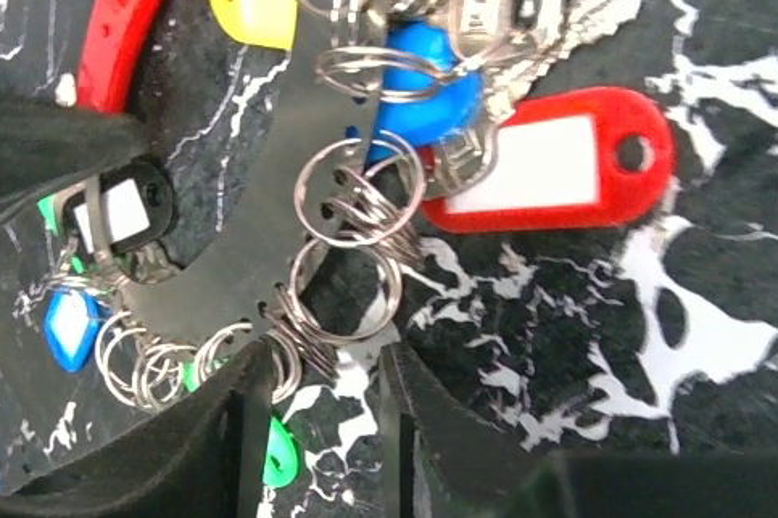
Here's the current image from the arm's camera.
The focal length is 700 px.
Input: aim check on the white label seen at [545, 174], tolerance 1 inch
Answer yes or no.
Output: No.
Input: depth of the white label seen at [545, 174]
Answer in inches.
Output: The distance between the lens and the white label seen at [545, 174] is 4.6 inches.
